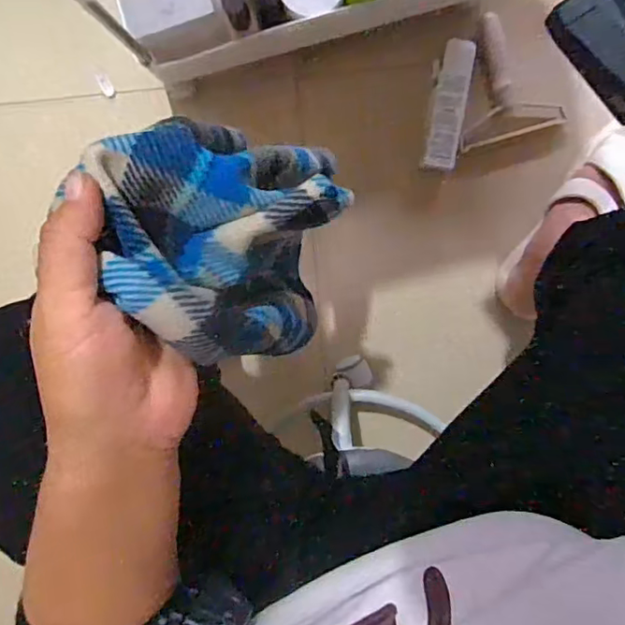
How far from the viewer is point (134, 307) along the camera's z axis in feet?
0.790

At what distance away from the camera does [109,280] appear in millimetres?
235

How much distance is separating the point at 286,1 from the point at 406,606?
0.601 m

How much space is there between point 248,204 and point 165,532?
17.1 cm

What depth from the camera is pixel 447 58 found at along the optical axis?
0.679 metres

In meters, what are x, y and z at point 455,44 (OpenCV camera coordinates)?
(0.173, -0.325, 0.673)

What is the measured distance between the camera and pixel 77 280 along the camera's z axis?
221mm

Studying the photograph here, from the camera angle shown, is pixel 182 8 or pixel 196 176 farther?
pixel 182 8

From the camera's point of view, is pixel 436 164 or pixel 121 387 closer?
pixel 121 387

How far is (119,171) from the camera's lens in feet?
0.817

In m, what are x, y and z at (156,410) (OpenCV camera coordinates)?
(-0.069, 0.044, 0.247)

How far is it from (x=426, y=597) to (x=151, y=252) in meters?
0.208

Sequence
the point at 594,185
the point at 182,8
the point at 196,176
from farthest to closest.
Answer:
the point at 594,185 → the point at 182,8 → the point at 196,176

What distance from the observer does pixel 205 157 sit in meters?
0.250

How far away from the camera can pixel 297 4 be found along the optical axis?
616 millimetres

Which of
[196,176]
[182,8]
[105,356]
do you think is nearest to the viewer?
[105,356]

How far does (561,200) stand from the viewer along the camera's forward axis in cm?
66.8

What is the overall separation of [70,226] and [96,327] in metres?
0.042

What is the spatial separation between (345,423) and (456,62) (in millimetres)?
454

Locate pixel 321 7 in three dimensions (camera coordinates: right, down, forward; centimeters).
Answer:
(1.0, -34.0, 61.8)

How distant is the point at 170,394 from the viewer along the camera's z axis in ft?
0.840

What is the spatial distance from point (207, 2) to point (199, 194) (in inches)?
16.79

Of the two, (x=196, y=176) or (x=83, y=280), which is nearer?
(x=83, y=280)
